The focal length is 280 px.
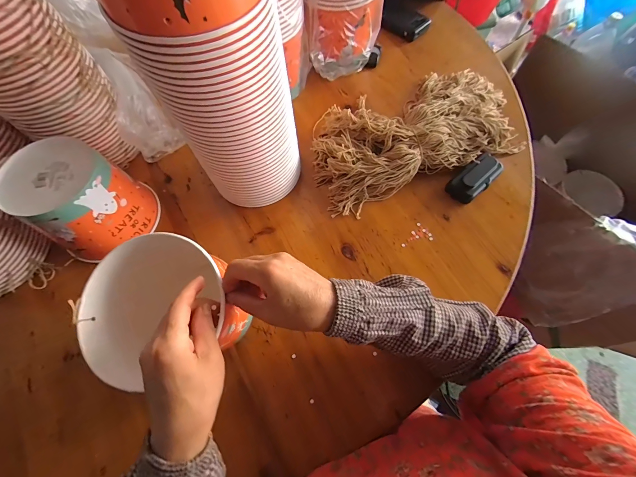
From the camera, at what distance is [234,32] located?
0.992ft

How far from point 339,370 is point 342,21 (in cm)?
60.9

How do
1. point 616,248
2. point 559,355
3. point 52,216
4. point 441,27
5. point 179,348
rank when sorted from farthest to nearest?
point 559,355
point 441,27
point 616,248
point 52,216
point 179,348

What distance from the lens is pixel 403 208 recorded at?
1.595 feet

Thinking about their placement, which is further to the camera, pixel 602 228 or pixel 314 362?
pixel 602 228

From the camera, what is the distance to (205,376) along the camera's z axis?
0.230m

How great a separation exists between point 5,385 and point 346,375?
1.594ft

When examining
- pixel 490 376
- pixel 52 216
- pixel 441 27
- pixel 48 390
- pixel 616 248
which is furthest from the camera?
pixel 441 27

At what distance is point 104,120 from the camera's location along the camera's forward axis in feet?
1.566

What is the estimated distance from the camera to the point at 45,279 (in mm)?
457

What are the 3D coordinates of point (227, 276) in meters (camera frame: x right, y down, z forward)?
(-0.090, 0.038, 0.276)

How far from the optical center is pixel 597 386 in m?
1.000

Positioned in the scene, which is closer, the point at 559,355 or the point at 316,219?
the point at 316,219

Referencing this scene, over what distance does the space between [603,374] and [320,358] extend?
1.255 m

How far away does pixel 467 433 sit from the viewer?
0.300 meters

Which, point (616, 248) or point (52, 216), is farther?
point (616, 248)

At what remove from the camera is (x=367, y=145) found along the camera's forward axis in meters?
0.482

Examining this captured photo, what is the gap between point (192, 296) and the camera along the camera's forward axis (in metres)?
0.259

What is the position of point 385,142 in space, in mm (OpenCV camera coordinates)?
(116, -165, 475)

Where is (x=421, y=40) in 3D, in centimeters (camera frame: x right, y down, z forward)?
(24.3, -46.6, 64.6)

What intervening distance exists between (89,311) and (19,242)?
0.262 metres

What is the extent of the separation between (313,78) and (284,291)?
0.534m

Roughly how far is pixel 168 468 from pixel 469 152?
23.19 inches
